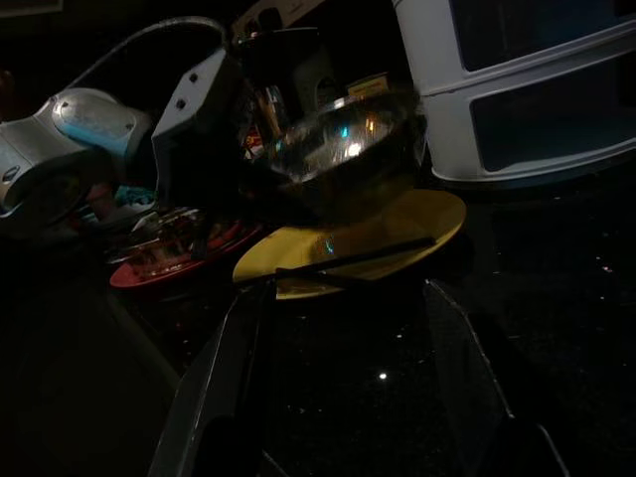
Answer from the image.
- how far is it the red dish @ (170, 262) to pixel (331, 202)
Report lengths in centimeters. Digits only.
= 27.7
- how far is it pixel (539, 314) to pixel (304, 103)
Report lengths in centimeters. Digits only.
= 51.8
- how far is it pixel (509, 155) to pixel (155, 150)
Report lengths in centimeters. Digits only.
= 34.5
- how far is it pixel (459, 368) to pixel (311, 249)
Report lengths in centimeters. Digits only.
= 30.7
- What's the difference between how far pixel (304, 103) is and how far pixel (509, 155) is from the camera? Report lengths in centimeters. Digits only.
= 22.8
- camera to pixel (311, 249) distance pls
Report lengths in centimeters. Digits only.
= 39.0
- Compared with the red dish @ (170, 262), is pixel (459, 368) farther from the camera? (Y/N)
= N
